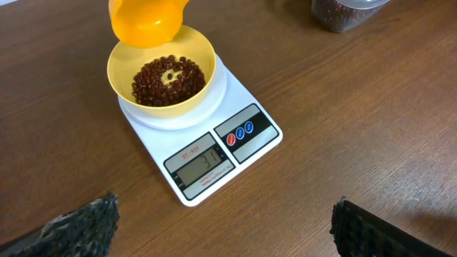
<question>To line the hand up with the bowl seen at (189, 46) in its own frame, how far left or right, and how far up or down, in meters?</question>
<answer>left by 0.050 meters, up by 0.037 meters</answer>
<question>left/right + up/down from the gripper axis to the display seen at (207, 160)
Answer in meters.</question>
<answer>left by 0.025 meters, down by 0.086 meters</answer>
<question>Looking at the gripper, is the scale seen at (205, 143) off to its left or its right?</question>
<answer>left</answer>
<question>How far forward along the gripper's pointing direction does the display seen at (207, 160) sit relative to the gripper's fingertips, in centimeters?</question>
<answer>16.4 centimeters</answer>
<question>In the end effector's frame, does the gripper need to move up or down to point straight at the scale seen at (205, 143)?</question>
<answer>down</answer>
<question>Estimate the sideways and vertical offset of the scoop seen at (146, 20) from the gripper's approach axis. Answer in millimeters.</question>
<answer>left by 77 millimeters, up by 69 millimeters</answer>
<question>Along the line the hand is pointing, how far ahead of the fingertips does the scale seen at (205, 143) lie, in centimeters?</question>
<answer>17.9 centimeters</answer>
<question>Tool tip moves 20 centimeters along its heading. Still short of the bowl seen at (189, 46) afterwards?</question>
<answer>yes</answer>
